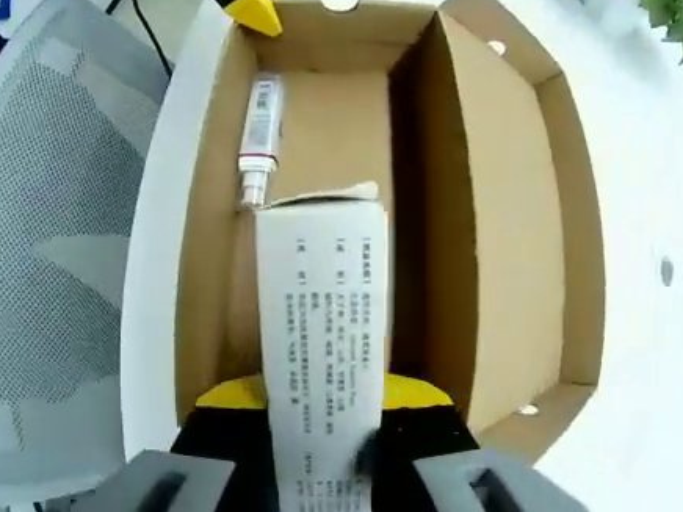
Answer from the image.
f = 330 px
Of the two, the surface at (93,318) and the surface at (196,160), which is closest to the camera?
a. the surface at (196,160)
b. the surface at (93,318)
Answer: a. the surface at (196,160)
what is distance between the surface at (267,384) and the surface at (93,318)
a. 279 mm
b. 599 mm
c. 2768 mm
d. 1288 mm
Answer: a. 279 mm
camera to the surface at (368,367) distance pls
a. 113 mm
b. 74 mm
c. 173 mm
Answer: b. 74 mm
